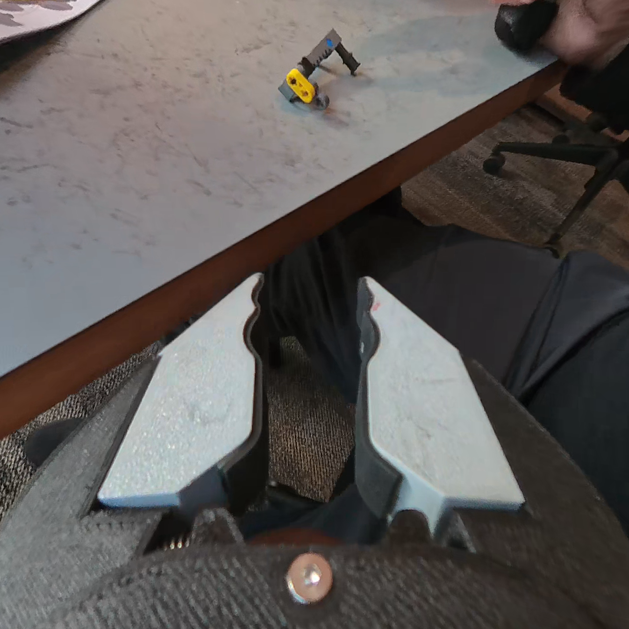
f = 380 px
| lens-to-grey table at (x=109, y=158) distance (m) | 0.158 |
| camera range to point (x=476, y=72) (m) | 0.246 |
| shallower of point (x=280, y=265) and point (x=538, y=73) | point (x=538, y=73) |
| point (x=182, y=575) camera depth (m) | 0.050 |
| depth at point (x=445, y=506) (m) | 0.062 |
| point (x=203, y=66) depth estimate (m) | 0.202 |
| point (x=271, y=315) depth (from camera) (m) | 0.385 |
